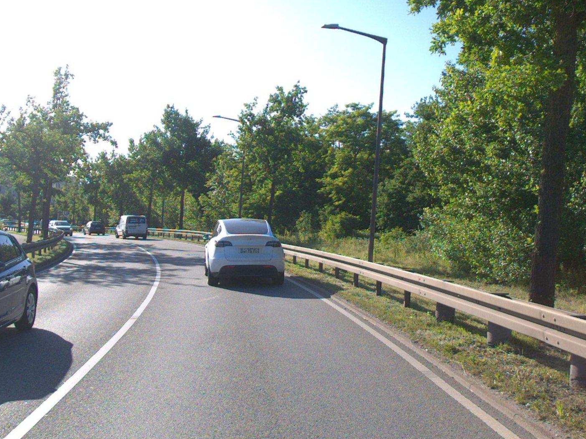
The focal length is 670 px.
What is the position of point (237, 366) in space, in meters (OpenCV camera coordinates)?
(-0.59, 1.48, 7.10)

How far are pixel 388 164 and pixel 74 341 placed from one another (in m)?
47.4

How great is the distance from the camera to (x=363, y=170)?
180 feet

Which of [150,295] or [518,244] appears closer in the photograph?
[150,295]

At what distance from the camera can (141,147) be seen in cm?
6374

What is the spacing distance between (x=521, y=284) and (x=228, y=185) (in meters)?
51.8

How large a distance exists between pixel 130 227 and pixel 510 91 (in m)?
48.3

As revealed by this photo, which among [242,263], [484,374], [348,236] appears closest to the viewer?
[484,374]

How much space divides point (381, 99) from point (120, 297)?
635 inches

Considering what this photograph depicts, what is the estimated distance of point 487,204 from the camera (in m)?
19.9

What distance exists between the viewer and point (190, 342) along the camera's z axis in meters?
8.50

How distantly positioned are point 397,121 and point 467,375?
51.5 metres

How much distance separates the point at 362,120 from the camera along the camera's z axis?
59162 millimetres

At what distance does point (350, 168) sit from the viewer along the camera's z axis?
5500cm

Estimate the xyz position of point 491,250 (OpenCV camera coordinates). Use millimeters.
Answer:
(5847, 877, 19831)

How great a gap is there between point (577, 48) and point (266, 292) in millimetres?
8687

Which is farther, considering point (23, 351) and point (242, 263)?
point (242, 263)

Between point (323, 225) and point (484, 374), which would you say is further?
point (323, 225)

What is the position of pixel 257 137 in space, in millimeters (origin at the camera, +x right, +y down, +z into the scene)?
(-1724, -3754, 32502)

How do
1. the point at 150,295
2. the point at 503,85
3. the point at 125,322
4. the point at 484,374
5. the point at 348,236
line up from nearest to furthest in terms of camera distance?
the point at 484,374
the point at 503,85
the point at 125,322
the point at 150,295
the point at 348,236

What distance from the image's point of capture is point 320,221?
55.9m

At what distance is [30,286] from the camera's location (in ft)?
30.9

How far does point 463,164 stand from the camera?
780 inches
